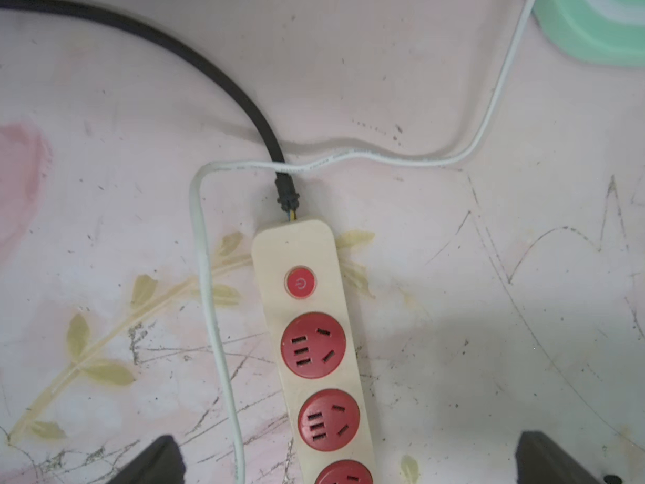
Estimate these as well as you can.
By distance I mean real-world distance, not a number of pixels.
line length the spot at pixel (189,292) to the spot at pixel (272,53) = 0.141 metres
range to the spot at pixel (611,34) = 0.197 metres
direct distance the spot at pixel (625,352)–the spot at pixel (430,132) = 0.217 metres
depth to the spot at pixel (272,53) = 0.210 metres
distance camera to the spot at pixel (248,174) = 0.222 metres
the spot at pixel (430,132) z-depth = 0.217 metres
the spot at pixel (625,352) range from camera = 0.246 metres
